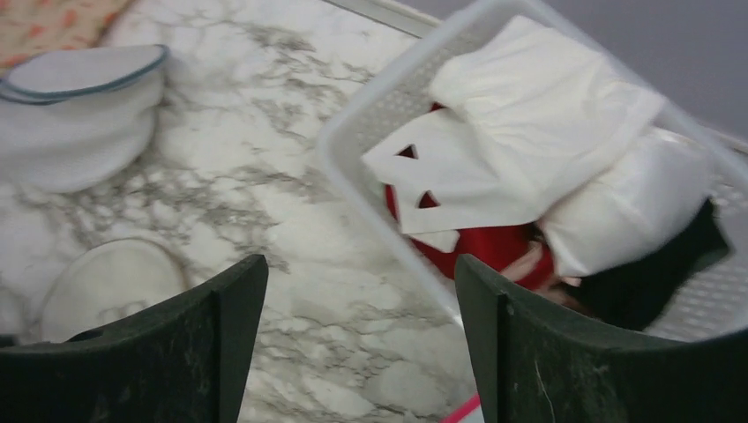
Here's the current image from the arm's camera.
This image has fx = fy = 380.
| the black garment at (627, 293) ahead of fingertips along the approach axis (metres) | 0.062 |
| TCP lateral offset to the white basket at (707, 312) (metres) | right: 0.278 |
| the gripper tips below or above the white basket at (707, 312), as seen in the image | above |
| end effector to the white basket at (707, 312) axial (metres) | 0.051 |
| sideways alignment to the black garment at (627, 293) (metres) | right: 0.209 |
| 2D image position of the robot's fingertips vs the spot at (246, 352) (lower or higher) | higher |
